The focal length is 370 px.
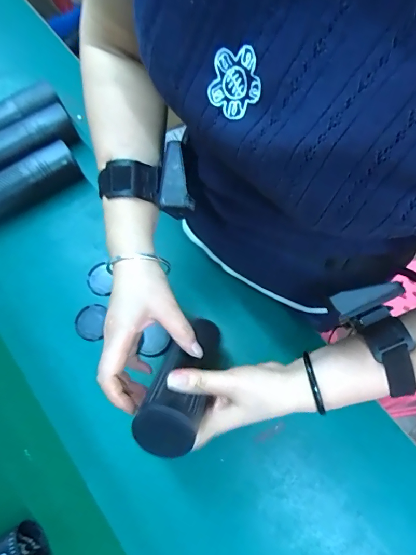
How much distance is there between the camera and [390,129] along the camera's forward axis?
16.6 centimetres

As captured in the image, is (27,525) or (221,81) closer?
(221,81)

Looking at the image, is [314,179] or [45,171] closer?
[314,179]

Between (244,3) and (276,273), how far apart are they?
26.1cm

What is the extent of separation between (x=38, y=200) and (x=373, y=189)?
0.543m

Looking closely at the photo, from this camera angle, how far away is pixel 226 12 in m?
0.200

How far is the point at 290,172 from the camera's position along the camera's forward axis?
8.21 inches

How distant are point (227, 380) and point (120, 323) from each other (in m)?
0.107

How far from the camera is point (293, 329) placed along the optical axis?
0.512 metres

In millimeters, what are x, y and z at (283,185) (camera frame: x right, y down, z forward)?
(45, -54, 218)

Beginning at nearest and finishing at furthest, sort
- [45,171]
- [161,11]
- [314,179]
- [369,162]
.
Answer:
1. [369,162]
2. [314,179]
3. [161,11]
4. [45,171]

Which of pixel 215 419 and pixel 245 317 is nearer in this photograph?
pixel 215 419

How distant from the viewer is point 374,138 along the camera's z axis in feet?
0.563

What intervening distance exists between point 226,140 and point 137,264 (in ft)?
0.513

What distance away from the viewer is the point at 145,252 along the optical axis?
1.161 feet

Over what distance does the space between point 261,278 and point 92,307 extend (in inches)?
9.77

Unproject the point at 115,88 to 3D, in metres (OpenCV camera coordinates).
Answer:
(-0.084, -0.172, 0.354)

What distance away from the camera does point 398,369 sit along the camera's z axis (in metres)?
0.294

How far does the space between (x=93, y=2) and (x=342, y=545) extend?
599mm

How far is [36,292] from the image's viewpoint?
1.844 feet

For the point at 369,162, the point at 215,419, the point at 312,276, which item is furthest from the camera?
the point at 312,276

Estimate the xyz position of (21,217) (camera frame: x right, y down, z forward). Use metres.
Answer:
(-0.284, -0.090, 0.592)

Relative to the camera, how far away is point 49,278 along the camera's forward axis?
56.2 centimetres
